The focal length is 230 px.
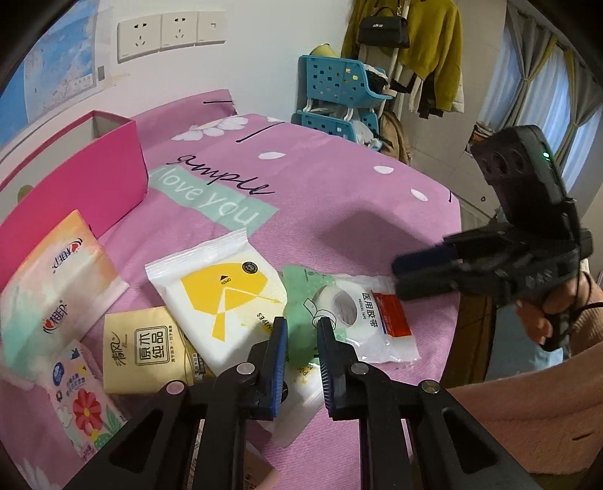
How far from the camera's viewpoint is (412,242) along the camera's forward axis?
0.223 metres

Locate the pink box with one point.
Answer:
[75,181]

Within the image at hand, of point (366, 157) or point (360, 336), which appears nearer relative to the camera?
point (360, 336)

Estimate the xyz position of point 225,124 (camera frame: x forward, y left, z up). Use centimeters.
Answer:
(36.2, 14.5, 26.4)

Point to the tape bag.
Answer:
(377, 324)

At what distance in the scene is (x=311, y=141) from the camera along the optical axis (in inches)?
13.08

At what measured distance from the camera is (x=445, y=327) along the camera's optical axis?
166 mm

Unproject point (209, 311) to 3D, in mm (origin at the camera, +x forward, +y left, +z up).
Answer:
(117, 50, -26)

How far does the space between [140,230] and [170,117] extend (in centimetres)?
30.5

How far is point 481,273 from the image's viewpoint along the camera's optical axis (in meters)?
0.102

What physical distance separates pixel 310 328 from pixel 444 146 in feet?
6.423

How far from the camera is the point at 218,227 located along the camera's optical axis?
0.198 metres

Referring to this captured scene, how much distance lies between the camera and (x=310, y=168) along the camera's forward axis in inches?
10.94

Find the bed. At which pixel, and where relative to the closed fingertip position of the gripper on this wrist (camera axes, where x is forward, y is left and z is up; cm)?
[339,181], offset (13.7, -4.5, 13.6)

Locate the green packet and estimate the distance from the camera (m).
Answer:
(302, 302), 0.141 m

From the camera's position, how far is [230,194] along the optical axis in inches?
8.94

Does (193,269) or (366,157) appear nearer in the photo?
(193,269)

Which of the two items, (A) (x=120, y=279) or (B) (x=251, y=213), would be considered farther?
(B) (x=251, y=213)

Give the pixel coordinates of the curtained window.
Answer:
(543, 87)

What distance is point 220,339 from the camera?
0.109 m

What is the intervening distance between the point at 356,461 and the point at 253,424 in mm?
66

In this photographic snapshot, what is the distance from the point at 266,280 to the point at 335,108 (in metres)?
0.743
